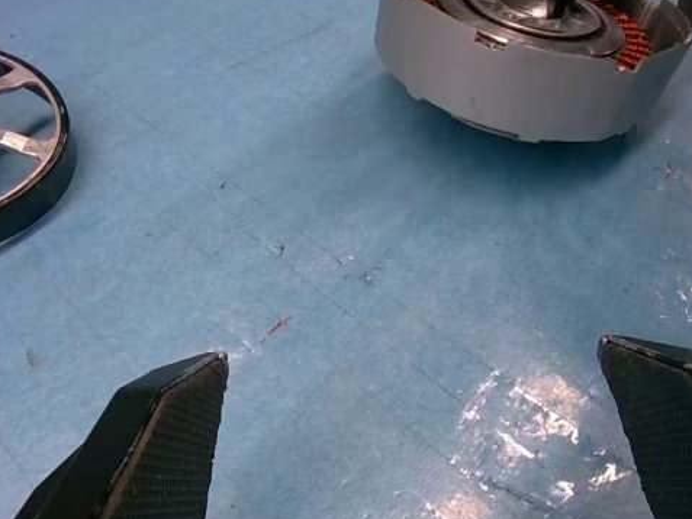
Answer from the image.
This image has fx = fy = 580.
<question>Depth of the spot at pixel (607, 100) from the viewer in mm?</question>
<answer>156</answer>
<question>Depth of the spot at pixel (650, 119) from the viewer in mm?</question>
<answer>186</answer>
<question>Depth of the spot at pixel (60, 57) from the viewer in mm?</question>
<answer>214</answer>
